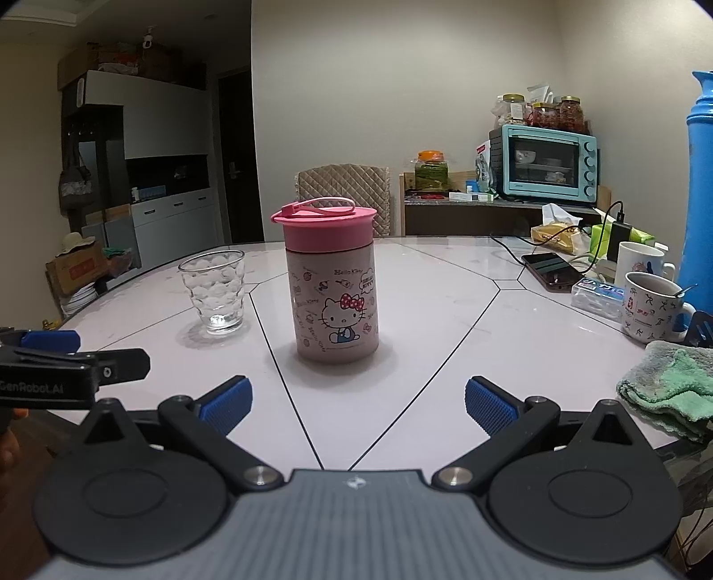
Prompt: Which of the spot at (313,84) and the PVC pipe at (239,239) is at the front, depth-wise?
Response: No PVC pipe in view, so I can't say.

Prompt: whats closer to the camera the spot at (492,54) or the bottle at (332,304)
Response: It looks like the bottle at (332,304) is nearer.

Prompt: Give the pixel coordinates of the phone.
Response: (551,268)

